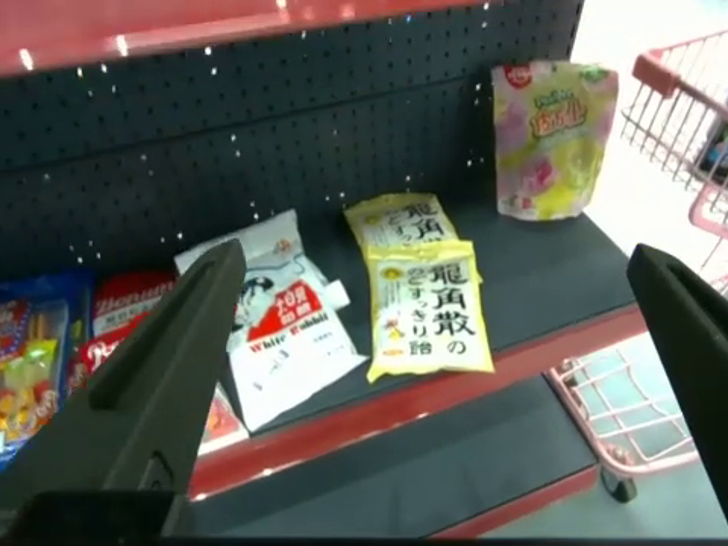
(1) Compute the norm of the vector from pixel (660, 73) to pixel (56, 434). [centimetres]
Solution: About 64.9 centimetres.
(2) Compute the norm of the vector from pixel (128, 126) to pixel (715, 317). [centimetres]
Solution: About 56.4 centimetres.
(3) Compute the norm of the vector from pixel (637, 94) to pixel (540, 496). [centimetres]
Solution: About 63.8 centimetres.
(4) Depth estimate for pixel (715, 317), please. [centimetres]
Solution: That's 9.7 centimetres.
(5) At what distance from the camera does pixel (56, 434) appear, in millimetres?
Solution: Close to 76 millimetres.
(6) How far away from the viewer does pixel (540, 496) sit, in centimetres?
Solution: 80.8 centimetres or so.
